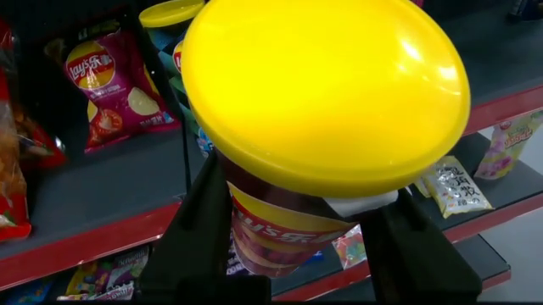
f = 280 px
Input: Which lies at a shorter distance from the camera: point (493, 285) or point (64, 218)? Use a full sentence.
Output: Depth-wise, of point (493, 285) and point (64, 218), the nearer is point (64, 218).
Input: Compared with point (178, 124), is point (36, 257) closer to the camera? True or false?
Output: True
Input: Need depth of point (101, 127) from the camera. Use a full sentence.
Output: Point (101, 127) appears at a camera distance of 45.6 cm.
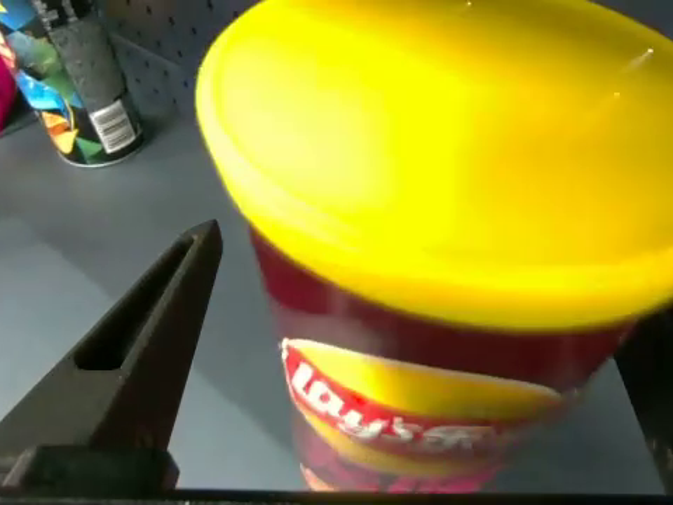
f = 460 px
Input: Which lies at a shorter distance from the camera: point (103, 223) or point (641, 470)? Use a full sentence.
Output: Depth-wise, of point (103, 223) and point (641, 470), the nearer is point (641, 470).
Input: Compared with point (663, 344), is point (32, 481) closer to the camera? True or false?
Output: True
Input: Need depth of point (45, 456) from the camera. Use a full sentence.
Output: Point (45, 456) appears at a camera distance of 6.5 cm.
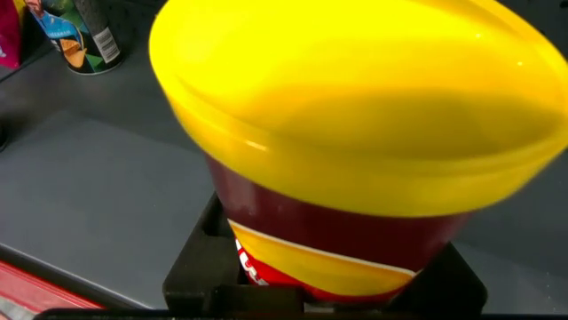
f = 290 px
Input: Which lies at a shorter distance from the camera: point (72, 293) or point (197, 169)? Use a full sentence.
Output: Depth-wise, of point (72, 293) and point (197, 169), the nearer is point (72, 293).
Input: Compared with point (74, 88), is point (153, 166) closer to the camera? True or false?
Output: True
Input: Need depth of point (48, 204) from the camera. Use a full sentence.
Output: Point (48, 204) appears at a camera distance of 24.8 cm.
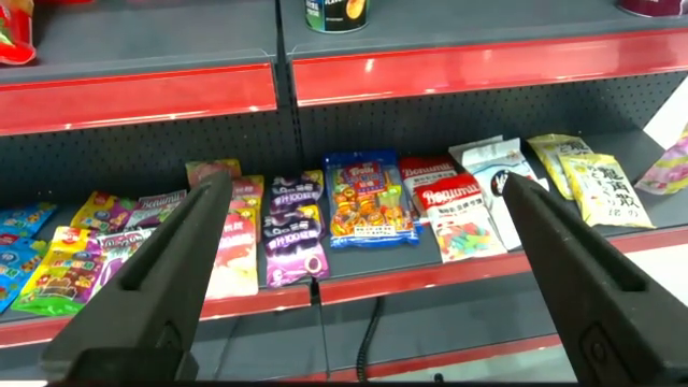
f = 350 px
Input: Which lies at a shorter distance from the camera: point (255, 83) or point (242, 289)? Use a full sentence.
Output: Depth-wise, of point (255, 83) and point (242, 289), the nearer is point (255, 83).
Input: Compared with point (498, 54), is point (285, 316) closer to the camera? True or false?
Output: False
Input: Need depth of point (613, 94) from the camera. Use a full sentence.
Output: Point (613, 94) appears at a camera distance of 80.0 cm.
